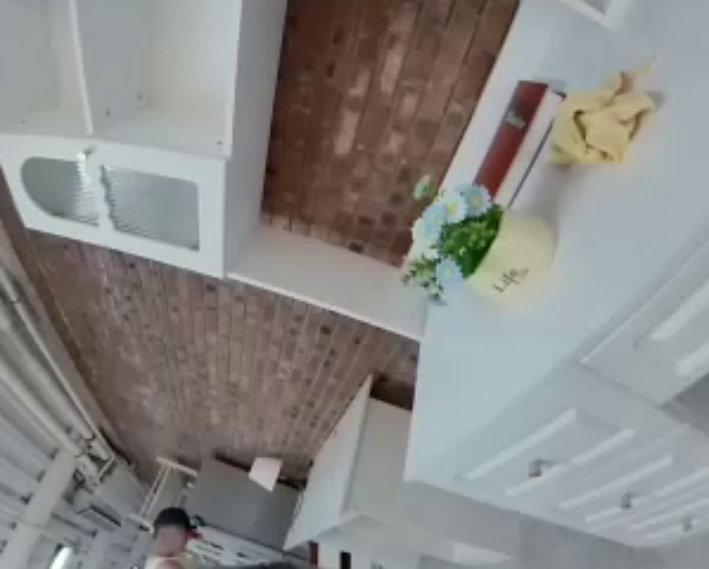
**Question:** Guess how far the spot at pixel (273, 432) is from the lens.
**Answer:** 77.7 in.

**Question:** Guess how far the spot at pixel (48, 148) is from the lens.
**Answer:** 26.1 in.

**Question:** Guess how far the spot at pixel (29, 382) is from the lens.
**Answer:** 65.7 in.

